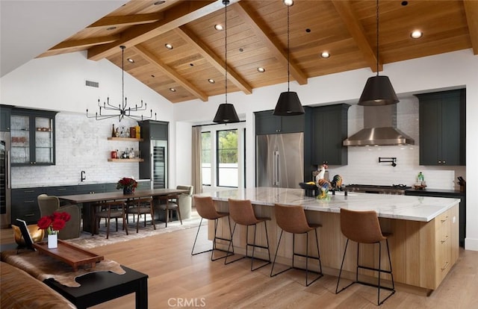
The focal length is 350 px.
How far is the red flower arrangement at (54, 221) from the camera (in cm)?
317.2
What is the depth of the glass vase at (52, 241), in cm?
321.3
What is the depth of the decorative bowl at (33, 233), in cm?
359.2
